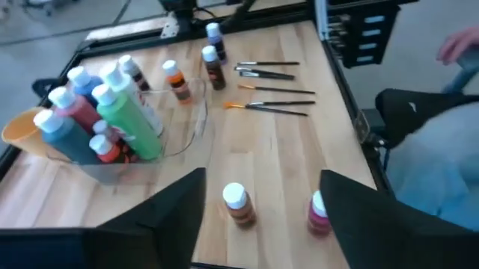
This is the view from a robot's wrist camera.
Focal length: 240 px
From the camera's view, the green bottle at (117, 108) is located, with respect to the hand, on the left.
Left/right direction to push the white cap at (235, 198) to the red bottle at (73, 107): left.
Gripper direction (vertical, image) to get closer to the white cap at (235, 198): down.
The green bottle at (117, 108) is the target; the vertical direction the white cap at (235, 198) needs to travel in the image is up.
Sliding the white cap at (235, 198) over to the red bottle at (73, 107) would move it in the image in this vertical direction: up.
